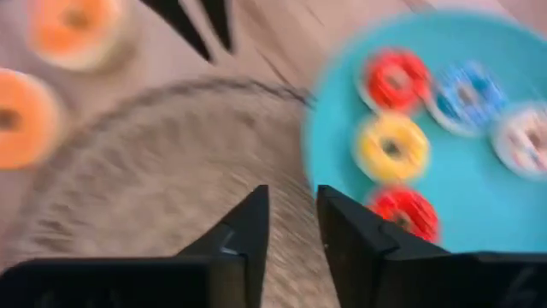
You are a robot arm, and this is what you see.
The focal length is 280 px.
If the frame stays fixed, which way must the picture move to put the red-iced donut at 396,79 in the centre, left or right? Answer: Left.
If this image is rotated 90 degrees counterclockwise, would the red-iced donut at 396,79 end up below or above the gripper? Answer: Above.
